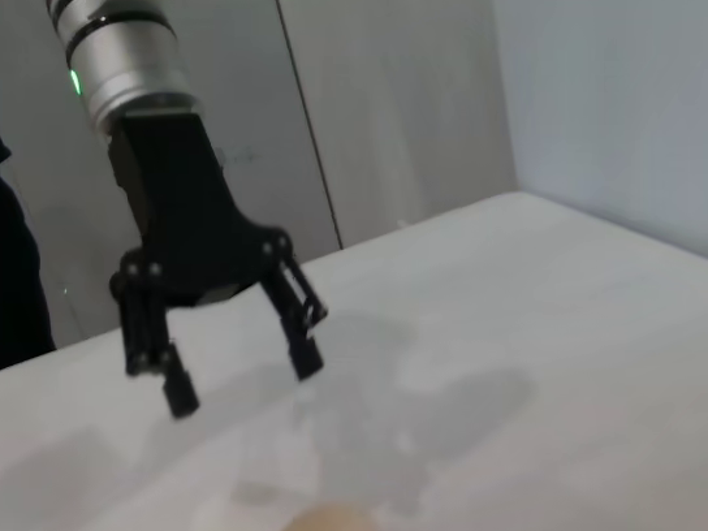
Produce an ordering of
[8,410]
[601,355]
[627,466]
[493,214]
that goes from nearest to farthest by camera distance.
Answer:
1. [627,466]
2. [601,355]
3. [8,410]
4. [493,214]

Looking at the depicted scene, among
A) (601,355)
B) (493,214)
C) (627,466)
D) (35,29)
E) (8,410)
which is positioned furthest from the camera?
(35,29)

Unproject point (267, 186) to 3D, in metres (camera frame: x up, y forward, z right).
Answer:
(0.203, 2.046, -0.223)

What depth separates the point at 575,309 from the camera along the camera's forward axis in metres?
0.639

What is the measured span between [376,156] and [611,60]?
1.039m

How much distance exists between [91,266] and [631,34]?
1.569m

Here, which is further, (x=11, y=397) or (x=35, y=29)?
(x=35, y=29)

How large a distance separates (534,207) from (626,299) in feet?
0.814

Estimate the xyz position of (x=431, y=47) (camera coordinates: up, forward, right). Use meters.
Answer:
(0.374, 1.359, 0.133)

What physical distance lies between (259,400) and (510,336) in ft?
0.663

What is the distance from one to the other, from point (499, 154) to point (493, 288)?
63.0 centimetres

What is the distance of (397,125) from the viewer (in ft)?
5.202

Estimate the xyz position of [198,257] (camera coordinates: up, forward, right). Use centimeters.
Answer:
(0.4, 38.4, -7.5)

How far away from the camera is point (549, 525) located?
1.390ft

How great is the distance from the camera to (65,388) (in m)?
0.688

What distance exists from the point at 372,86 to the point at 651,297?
108.5 cm

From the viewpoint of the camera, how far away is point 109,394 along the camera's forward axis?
662mm

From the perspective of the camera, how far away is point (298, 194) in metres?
2.075

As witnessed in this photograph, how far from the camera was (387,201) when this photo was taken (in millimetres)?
1772

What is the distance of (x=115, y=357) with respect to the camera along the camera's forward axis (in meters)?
0.726

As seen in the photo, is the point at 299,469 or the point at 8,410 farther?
the point at 8,410

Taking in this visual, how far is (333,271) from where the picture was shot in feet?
2.661

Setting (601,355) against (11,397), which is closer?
(601,355)
